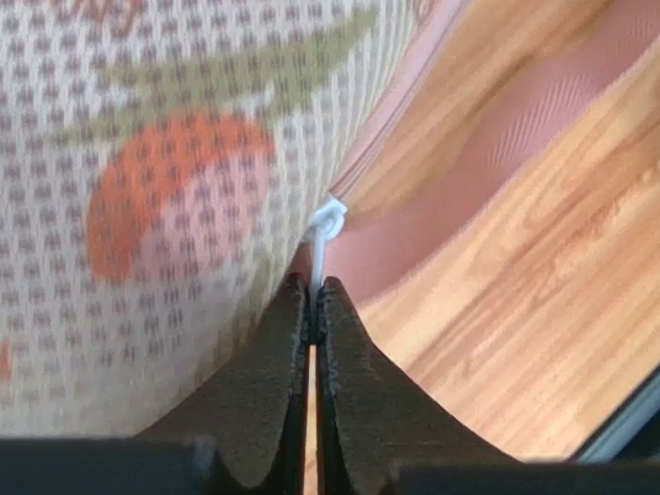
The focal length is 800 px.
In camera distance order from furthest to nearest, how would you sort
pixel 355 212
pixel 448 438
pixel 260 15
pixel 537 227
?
pixel 537 227, pixel 355 212, pixel 260 15, pixel 448 438

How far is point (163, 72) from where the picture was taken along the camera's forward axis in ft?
0.43

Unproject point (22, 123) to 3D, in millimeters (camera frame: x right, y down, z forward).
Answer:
(-51, -21, 131)

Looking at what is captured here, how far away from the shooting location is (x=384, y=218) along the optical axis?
0.670 feet

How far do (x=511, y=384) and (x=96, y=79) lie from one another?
0.15m

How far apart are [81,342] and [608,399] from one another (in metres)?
0.18

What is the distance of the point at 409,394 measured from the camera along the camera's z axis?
0.308ft

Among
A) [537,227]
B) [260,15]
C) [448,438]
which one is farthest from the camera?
[537,227]

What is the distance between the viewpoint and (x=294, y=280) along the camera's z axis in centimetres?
14.3

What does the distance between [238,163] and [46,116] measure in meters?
0.03

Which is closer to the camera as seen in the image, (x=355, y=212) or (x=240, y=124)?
(x=240, y=124)

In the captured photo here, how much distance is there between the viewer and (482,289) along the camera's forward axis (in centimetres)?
22.3

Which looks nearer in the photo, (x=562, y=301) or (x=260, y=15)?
(x=260, y=15)

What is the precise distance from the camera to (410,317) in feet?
0.71

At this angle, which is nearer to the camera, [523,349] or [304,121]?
[304,121]

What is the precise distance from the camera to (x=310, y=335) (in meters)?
0.12

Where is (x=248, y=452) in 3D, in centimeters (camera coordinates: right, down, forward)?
(-0.8, 1.9, 7.5)

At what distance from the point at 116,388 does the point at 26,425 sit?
0.02m

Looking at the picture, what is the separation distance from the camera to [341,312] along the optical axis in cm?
12.6

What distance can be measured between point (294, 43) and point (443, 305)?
108 millimetres

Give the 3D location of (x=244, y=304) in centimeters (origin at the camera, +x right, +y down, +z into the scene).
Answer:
(-1.5, 1.0, 13.9)

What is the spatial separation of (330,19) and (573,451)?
178 mm

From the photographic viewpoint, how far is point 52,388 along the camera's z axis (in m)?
0.14
